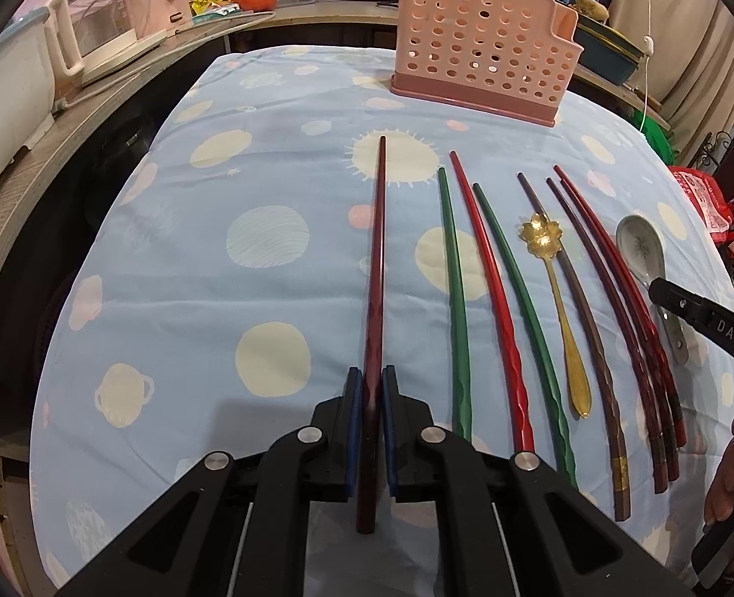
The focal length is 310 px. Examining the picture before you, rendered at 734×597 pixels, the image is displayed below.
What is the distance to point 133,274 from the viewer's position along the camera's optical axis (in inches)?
5.77

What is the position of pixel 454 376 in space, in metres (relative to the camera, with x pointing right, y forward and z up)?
(0.038, 0.127, -0.034)

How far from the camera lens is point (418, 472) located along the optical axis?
6.4 cm

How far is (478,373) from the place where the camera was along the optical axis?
128 mm

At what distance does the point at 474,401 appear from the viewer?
122 millimetres

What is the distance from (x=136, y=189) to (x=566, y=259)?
12.59 inches

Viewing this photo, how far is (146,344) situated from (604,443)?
243 mm

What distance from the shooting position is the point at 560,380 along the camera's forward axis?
12.6cm

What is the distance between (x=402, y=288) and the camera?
0.148m

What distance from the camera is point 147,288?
143 millimetres

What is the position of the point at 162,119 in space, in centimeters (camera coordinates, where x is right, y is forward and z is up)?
(-37.9, 39.5, 32.7)

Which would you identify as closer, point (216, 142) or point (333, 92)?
point (216, 142)

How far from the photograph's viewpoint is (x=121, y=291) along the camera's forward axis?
0.141 metres

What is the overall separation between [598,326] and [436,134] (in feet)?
0.603

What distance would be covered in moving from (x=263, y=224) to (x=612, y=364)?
0.217 metres

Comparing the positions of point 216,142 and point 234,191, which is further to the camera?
point 216,142

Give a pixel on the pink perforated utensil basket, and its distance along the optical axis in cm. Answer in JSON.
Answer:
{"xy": [479, 49], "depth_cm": 19.5}

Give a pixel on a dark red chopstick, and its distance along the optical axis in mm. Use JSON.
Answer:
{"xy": [379, 252], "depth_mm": 157}

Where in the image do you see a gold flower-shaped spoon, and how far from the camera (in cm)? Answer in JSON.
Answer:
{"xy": [554, 283], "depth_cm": 15.2}

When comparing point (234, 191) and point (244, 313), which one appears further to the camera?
point (234, 191)
